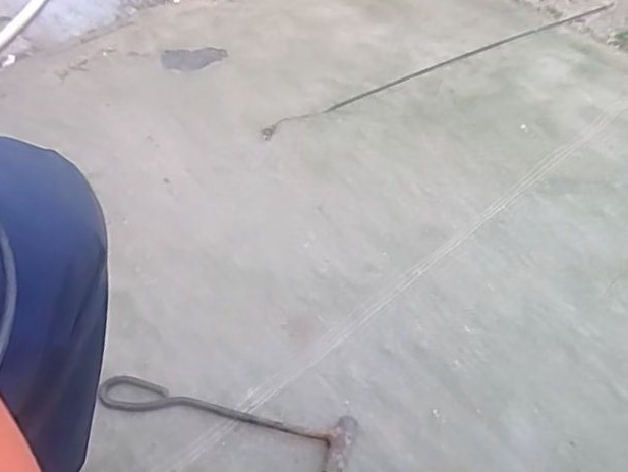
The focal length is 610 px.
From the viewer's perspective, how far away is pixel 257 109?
3.463 ft

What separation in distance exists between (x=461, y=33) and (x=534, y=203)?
0.419m

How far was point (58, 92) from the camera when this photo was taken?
3.734 ft

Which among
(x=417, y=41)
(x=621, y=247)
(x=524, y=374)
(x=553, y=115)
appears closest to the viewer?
(x=524, y=374)

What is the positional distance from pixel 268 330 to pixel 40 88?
0.690m

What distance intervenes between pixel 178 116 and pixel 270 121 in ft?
0.552

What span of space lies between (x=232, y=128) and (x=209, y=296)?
335 millimetres

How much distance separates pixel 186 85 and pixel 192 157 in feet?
0.678

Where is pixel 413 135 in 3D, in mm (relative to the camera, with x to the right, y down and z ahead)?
(157, -158, 965)

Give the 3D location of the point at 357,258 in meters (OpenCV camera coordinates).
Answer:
(0.060, 0.031, 0.836)

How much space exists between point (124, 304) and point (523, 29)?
34.04 inches

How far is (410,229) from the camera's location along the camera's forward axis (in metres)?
0.858

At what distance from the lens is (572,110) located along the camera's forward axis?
980mm

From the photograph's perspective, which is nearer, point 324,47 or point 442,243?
point 442,243

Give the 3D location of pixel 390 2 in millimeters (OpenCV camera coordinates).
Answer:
(149, -455, 1200)

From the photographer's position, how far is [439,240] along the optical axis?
2.775 ft

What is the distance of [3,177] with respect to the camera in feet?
1.101

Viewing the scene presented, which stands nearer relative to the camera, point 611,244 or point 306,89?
point 611,244

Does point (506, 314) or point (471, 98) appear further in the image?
point (471, 98)

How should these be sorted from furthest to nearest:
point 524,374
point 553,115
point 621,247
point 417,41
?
point 417,41 > point 553,115 > point 621,247 > point 524,374

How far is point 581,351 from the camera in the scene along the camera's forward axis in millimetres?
733

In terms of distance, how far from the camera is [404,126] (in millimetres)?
978

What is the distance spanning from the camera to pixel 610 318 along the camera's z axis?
29.64 inches
